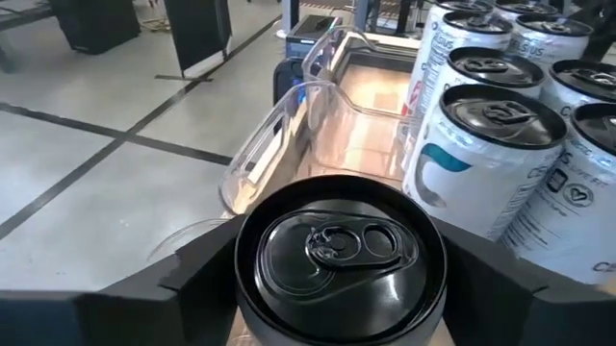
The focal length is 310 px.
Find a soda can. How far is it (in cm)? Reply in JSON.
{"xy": [549, 37], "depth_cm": 23.4}
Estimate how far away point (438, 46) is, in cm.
25.6
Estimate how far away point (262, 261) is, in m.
0.086
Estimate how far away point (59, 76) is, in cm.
236.7
